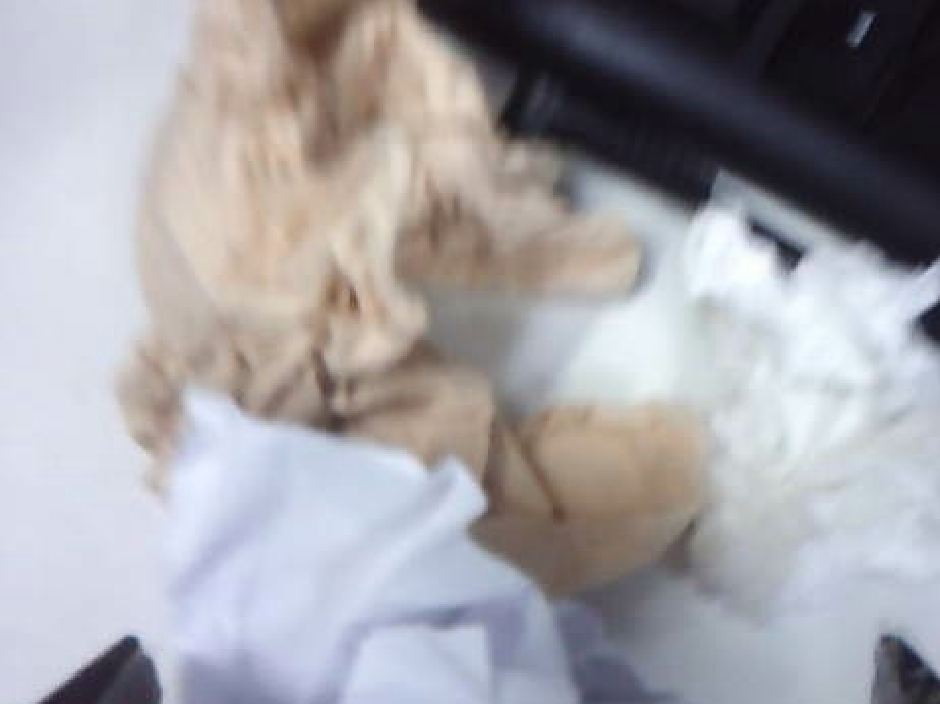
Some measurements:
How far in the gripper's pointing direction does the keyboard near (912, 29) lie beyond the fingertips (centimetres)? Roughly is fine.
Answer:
It's 10 centimetres.
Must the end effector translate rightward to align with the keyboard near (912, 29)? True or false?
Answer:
True.
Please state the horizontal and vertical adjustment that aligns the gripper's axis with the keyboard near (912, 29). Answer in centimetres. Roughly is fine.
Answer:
It's 6 centimetres to the right and 4 centimetres up in the gripper's frame.
